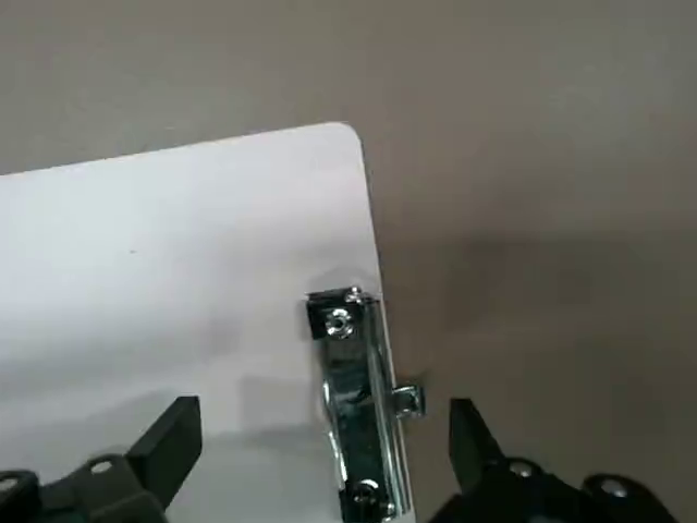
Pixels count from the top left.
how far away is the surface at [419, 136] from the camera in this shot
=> Approx. 6.3 in
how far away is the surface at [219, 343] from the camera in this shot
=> Approx. 6.6 in
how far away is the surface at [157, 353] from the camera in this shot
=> Approx. 6.6 in
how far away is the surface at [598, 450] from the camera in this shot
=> Approx. 7.0 in
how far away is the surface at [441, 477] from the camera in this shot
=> Approx. 7.0 in
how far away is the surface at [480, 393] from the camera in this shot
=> Approx. 6.9 in
